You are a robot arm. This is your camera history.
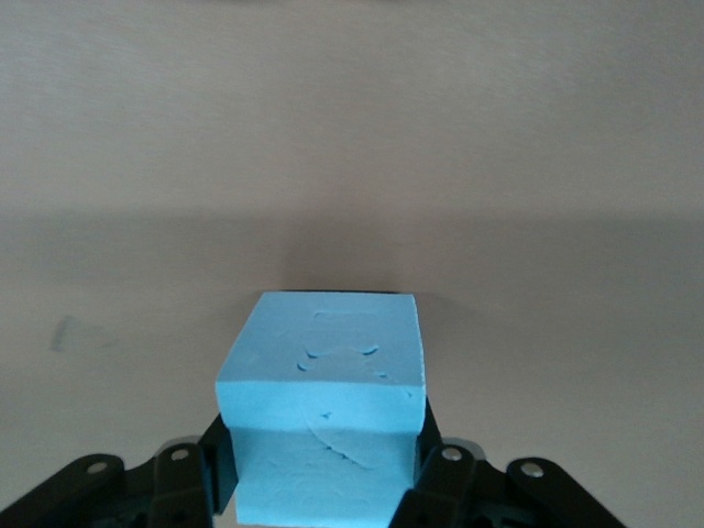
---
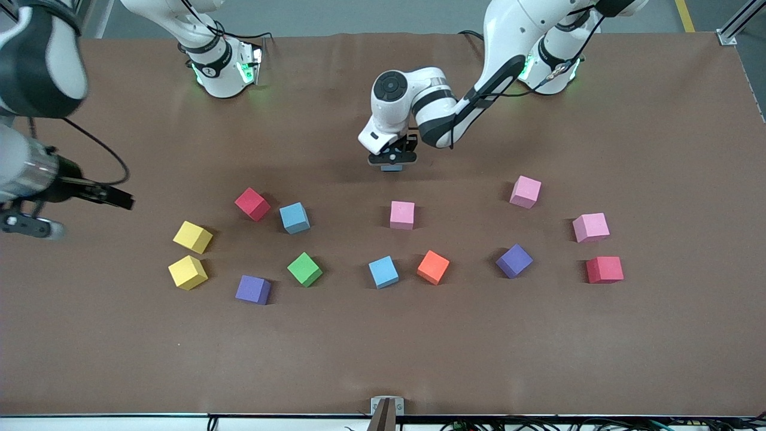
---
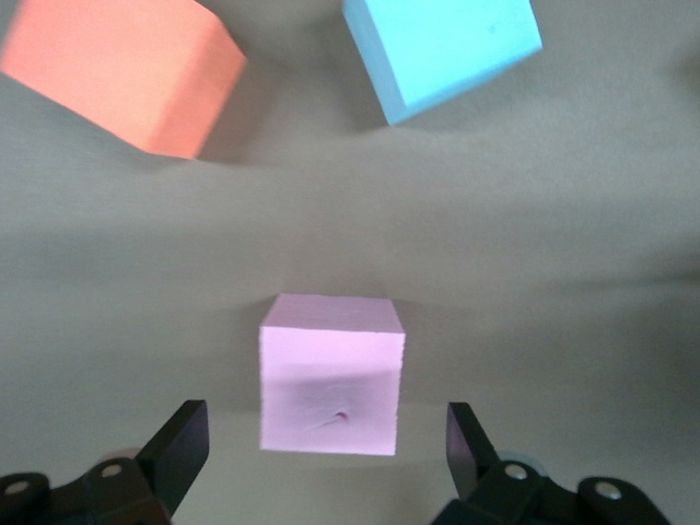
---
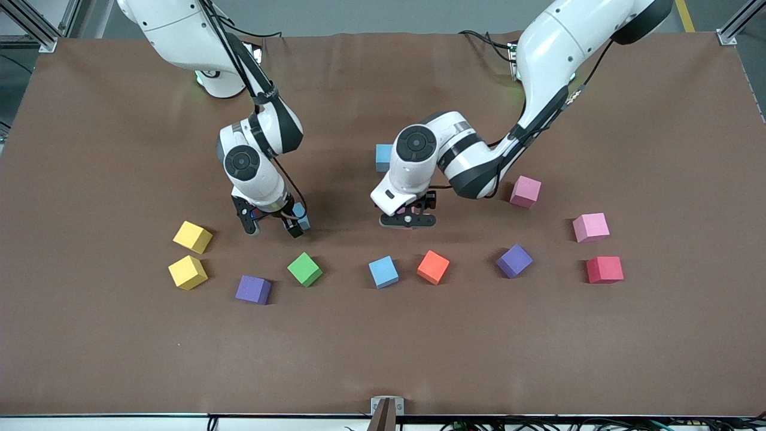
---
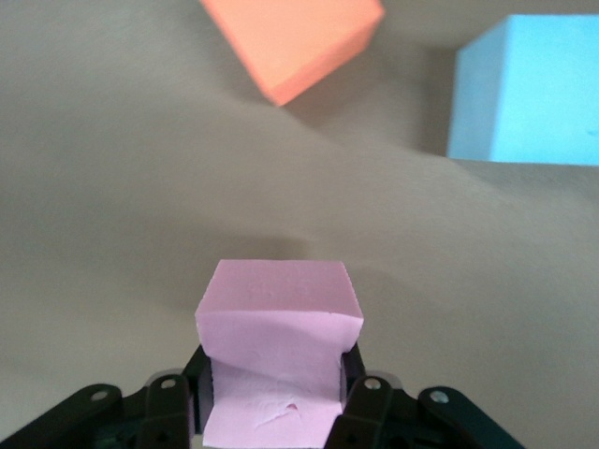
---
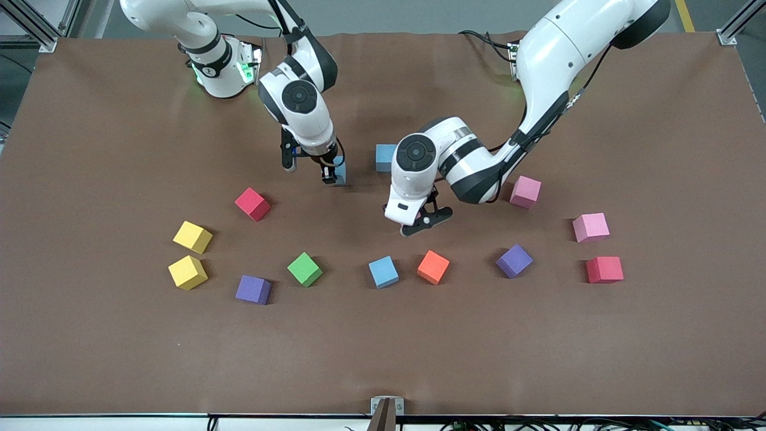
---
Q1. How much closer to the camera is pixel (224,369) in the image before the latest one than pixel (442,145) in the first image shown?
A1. 2.9 cm

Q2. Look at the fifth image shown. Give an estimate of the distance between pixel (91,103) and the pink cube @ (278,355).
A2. about 19.5 cm

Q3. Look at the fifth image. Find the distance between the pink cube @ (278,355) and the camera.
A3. about 13.6 cm

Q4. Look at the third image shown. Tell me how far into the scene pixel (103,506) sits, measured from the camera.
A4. about 8.7 cm

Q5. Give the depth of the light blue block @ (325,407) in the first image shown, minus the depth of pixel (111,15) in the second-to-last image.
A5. -8.9 cm

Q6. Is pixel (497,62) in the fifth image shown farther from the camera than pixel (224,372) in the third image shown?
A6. nope

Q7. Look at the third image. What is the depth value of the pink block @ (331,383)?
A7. about 18.6 cm

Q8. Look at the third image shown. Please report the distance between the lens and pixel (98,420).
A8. about 25.1 cm

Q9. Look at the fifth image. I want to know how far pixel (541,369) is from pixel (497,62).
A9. about 20.4 cm

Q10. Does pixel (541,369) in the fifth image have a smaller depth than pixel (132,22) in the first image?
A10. nope

